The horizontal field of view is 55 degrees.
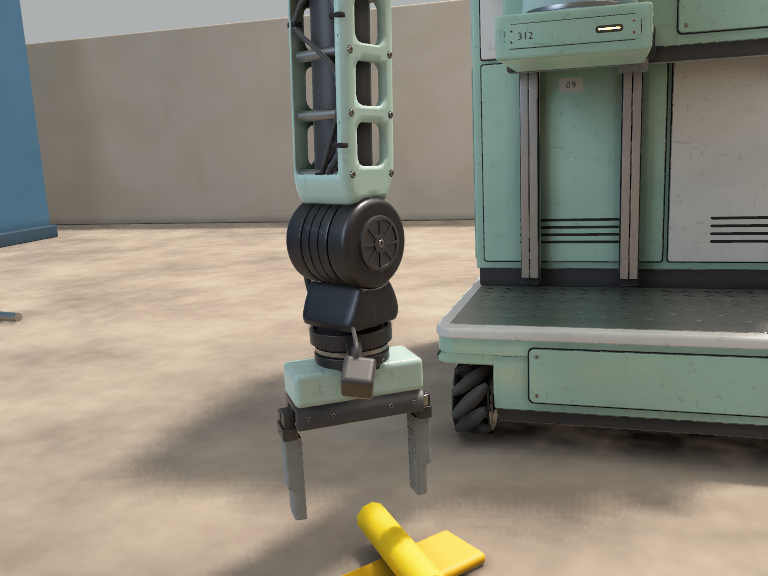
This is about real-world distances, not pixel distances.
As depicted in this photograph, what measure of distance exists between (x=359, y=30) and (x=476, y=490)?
1.699 ft

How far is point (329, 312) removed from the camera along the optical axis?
594mm

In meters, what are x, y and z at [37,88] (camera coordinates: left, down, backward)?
(1.918, -1.104, -4.050)

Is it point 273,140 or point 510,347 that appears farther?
point 273,140

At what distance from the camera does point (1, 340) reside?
1.606m

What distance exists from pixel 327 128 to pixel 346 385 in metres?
0.199

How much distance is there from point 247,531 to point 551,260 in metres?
0.603

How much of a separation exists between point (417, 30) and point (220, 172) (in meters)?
1.249

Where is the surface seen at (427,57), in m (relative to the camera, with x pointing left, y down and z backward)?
(-0.202, -1.068, -3.390)

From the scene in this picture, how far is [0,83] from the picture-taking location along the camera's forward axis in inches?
129.19

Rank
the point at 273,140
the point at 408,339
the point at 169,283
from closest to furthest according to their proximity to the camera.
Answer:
the point at 408,339, the point at 169,283, the point at 273,140

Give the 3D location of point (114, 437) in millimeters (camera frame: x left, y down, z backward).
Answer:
(379, 210, -1029)

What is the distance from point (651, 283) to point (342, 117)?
691 millimetres

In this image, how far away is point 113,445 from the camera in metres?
1.002

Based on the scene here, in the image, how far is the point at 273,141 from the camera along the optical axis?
3.701m

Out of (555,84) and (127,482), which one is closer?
(127,482)

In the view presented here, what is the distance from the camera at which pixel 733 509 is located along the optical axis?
29.95 inches

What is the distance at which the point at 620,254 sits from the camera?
104.6 centimetres

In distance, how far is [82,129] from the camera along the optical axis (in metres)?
4.018

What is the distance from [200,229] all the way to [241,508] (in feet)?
9.733

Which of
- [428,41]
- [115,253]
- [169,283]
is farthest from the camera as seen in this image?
[428,41]

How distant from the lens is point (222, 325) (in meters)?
1.649
